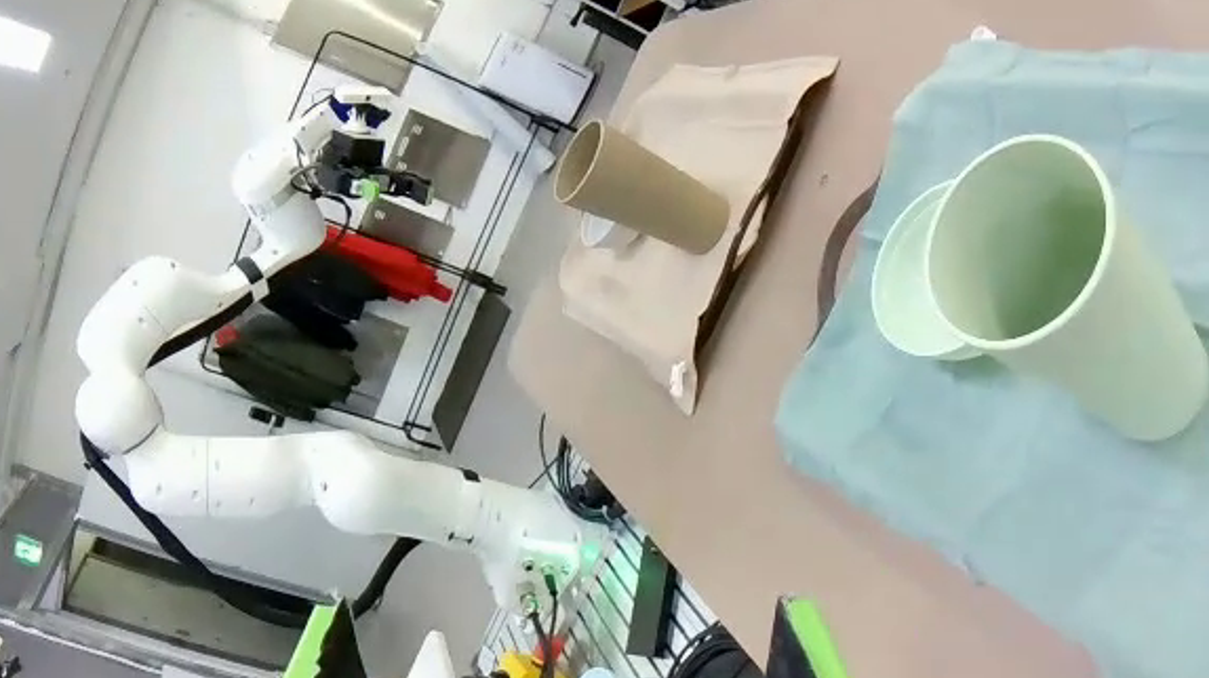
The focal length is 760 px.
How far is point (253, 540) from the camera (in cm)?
434.9
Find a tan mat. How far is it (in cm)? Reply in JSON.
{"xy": [704, 121], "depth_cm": 79.9}
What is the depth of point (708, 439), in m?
0.661
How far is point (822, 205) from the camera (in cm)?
60.7
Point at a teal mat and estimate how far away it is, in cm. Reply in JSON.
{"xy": [1007, 474], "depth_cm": 37.1}
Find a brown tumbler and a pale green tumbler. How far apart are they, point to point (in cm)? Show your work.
Brown tumbler: at (637, 192), depth: about 68.6 cm
Pale green tumbler: at (1060, 285), depth: about 30.3 cm
Offset in the image plane: about 21.5 cm
Depth offset = 68.6 - 30.3 = 38.3 cm
Straight-line distance = sqrt(offset in the image plane^2 + depth offset^2) = sqrt(21.5^2 + 38.3^2) = 43.9 cm
